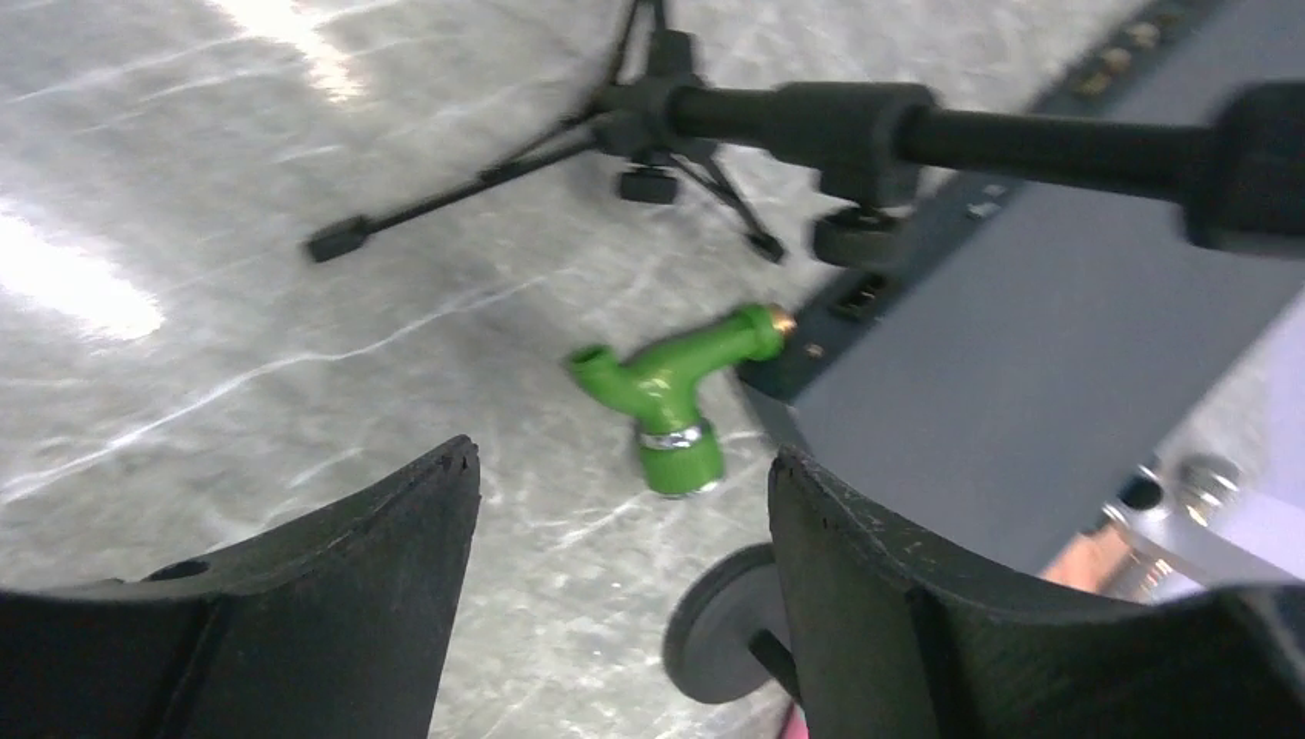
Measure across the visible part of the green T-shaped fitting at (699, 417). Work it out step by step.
Actual size ≈ 6.9 cm
Endpoints: (677, 335), (717, 480)
Size in pixels = √((717 − 677)² + (480 − 335)²) = 150 px
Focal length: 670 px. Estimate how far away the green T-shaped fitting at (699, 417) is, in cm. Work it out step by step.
Depth = focal length × actual size ÷ size in pixels = 670 × 6.9 ÷ 150 = 30.8 cm
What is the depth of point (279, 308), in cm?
22.8
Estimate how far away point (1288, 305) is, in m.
0.51
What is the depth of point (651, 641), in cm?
38.3
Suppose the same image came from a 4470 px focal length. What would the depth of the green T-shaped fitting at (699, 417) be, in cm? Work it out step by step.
Depth = focal length × actual size ÷ size in pixels = 4470 × 6.9 ÷ 150 = 205.6 cm
